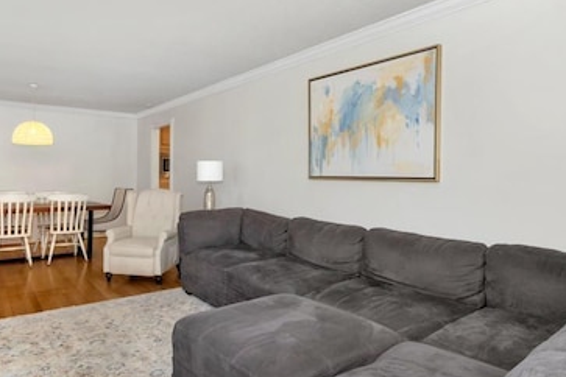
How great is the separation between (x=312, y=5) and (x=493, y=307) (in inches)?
89.6

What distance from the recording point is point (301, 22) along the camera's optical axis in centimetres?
320

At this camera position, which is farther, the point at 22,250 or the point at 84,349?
the point at 22,250

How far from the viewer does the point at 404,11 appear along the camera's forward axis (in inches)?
121

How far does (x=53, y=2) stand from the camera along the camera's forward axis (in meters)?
2.59

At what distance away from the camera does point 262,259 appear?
3.59 m

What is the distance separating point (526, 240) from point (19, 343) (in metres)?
3.38

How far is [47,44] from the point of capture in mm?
3453

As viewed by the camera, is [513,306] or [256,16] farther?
[256,16]

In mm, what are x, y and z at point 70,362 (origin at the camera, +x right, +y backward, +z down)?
(-1350, -2392, 1096)

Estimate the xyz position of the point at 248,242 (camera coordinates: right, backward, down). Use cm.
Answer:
(-38, -409, 55)

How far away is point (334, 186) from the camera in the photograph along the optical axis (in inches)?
146

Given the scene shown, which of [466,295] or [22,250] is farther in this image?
[22,250]

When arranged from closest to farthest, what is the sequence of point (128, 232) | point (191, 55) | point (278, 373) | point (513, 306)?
1. point (278, 373)
2. point (513, 306)
3. point (191, 55)
4. point (128, 232)

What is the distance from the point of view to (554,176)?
8.20 ft

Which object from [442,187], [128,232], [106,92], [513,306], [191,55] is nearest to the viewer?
[513,306]

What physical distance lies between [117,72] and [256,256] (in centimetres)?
277

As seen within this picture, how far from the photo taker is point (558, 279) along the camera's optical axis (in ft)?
7.42

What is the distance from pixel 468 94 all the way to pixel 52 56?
3.83m

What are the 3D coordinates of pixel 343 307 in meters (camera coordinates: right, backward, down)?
(0.35, -2.50, 0.72)

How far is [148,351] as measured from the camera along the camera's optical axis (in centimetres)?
262

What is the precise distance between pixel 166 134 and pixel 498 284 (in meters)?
6.31

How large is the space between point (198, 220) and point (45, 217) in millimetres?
2736
